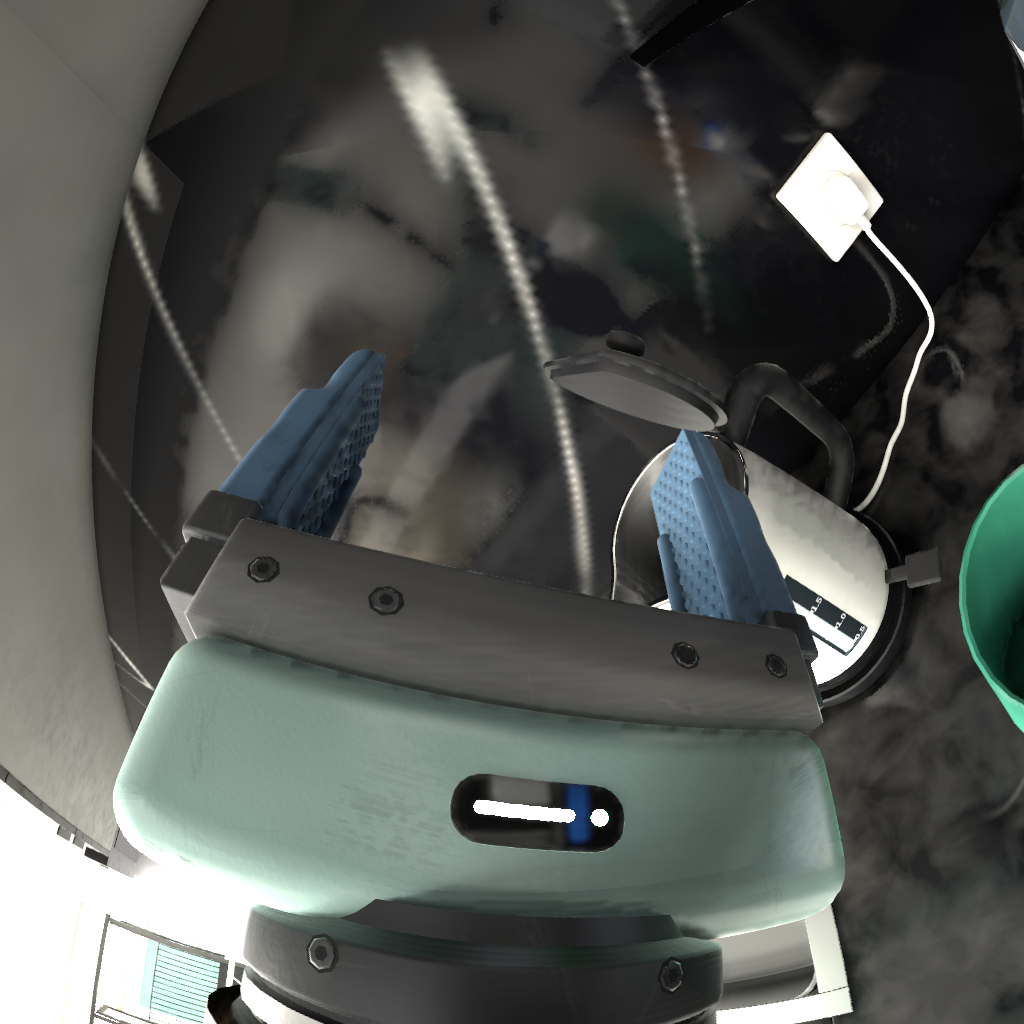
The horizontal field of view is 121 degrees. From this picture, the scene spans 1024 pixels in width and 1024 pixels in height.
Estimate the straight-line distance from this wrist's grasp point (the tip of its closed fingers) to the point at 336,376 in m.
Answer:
0.061

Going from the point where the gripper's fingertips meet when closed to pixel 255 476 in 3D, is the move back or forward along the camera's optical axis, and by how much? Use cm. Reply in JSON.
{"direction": "back", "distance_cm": 6.6}

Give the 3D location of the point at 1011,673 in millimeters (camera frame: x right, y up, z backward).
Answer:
(337, -109, -189)

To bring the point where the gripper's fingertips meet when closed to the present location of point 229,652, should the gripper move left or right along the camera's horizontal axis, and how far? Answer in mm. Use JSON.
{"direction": "left", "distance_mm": 39}

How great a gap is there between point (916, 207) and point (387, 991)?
1.847 feet

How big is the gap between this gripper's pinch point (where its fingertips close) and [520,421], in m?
0.277

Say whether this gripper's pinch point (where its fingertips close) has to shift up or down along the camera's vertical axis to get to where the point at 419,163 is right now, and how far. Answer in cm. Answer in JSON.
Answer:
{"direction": "up", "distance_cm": 22.5}

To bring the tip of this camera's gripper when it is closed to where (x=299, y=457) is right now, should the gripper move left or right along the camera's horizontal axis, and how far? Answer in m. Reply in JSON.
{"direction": "left", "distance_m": 0.049}

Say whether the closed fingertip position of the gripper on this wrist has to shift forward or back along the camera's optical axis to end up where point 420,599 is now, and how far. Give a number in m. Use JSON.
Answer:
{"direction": "back", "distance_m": 0.088}

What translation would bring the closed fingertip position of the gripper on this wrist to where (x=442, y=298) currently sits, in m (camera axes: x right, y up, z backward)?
(-0.059, 0.140, -0.201)

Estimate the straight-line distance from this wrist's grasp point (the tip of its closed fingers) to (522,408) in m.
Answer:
0.271

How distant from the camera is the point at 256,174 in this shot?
0.897ft

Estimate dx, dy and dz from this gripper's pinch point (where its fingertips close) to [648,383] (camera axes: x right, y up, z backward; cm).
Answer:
(6.0, 3.4, -6.8)

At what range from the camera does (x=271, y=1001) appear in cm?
2.5

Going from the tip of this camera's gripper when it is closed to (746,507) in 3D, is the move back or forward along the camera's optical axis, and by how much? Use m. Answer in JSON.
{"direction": "back", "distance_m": 0.032}

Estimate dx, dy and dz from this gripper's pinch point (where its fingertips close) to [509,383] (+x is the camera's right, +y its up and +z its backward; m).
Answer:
(-0.007, 0.081, -0.249)

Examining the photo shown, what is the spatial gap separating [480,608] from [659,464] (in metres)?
0.302

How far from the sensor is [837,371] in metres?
0.388

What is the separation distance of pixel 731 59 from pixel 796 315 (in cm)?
22.9

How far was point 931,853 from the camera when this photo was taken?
18.1 cm
